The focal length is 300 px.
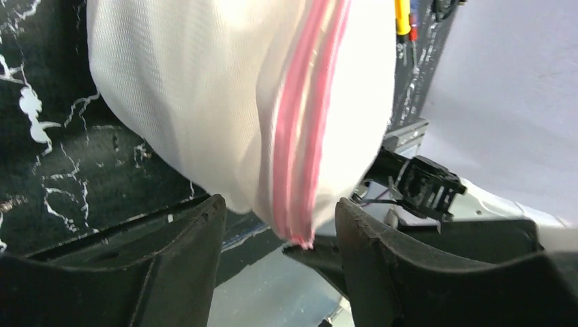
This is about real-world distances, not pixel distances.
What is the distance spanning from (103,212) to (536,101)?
744mm

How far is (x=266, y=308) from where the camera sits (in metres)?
0.460

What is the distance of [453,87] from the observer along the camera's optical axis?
0.663 meters

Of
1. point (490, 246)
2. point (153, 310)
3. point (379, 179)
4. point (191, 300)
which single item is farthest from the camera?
point (379, 179)

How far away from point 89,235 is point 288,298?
15.45 inches

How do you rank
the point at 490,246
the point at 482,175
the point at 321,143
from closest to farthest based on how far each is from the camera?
the point at 321,143 → the point at 490,246 → the point at 482,175

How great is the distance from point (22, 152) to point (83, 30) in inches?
2.78

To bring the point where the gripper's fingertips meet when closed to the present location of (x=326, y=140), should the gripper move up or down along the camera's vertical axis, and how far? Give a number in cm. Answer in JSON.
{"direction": "up", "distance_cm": 2.9}

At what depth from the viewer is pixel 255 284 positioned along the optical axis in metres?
0.400

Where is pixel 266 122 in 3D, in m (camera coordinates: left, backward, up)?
(0.007, -0.119, 0.017)

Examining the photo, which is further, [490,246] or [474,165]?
[474,165]

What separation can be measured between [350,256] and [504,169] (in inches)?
27.71

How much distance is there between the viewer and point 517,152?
2.023 feet

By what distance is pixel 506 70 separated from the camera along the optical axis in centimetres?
59.4

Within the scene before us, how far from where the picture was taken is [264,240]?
0.370 meters

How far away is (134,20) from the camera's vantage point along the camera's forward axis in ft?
0.405

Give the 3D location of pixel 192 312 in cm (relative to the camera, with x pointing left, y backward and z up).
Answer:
(2.9, -9.4, -4.7)

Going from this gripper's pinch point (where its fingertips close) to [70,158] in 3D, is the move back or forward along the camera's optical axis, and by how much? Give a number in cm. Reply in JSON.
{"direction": "forward", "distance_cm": 1.9}

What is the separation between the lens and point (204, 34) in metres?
0.120

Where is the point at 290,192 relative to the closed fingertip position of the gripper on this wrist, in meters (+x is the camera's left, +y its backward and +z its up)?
(-0.005, 0.019, 0.006)

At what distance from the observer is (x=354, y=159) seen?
15.1cm

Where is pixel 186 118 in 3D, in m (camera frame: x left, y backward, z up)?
(0.046, -0.138, 0.022)

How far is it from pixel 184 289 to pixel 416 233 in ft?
0.442

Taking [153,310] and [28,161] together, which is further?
[28,161]

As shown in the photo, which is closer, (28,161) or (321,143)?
(321,143)

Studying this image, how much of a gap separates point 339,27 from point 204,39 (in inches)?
2.16

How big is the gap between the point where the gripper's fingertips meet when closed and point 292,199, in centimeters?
1.8
